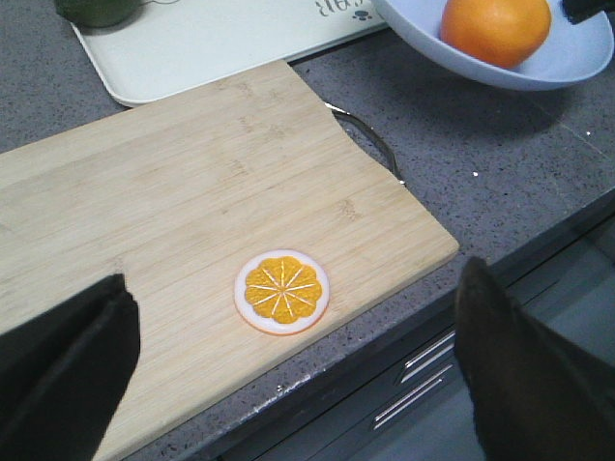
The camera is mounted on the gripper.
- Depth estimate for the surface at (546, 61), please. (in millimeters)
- 399 mm
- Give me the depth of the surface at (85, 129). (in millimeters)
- 365 mm
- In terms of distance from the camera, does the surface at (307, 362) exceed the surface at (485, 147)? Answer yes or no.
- no
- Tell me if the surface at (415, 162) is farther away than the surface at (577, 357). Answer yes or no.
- yes
